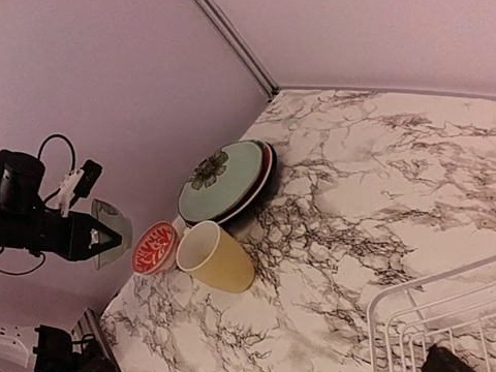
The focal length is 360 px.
- With the yellow mug as the fixed target, is the pale green plate located at (224, 177) moved down or up in the image?
= down
- In the photo, compared with the pale green plate located at (224, 177), is the small red-and-white bowl located at (153, 256) down or up?
= down
- Is the yellow mug broader than 0.046 metres?
= yes
